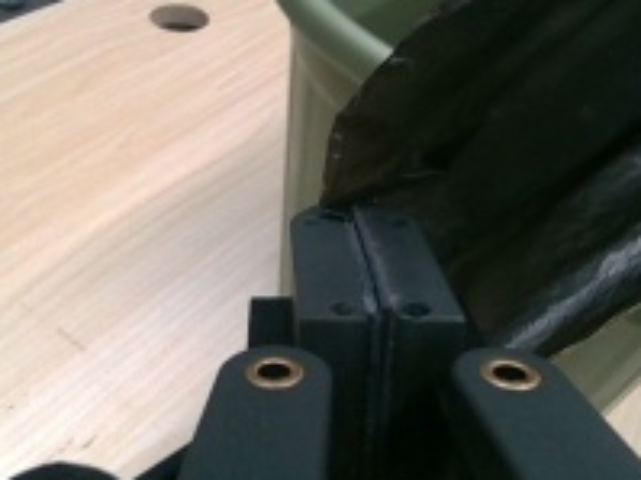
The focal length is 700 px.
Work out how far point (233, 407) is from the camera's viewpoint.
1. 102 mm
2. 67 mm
2
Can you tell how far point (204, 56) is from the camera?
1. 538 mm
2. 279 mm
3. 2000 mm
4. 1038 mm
1
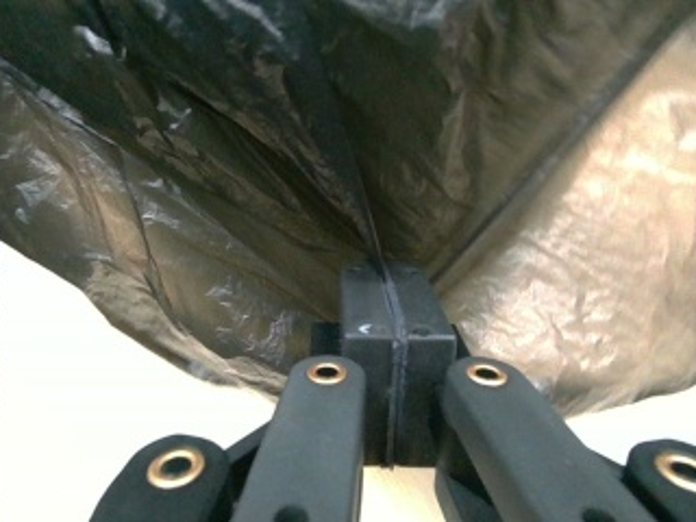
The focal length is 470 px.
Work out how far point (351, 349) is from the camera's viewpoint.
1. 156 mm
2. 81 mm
2
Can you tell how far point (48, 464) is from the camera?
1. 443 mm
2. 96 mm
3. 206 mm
3
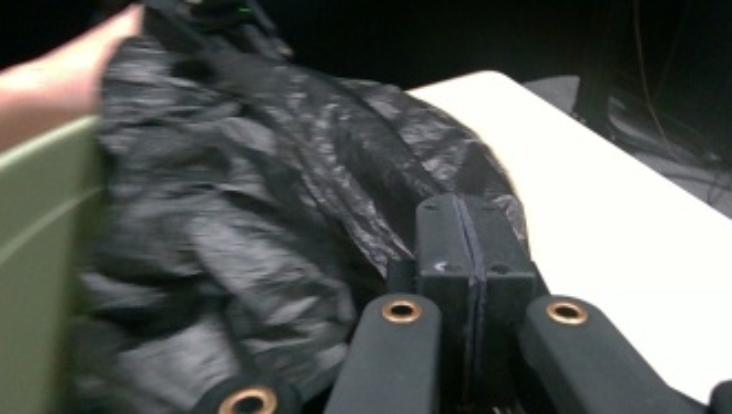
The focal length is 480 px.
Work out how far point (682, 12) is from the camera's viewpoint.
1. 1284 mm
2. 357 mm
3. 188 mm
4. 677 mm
1
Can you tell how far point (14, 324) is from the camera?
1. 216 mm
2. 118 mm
1
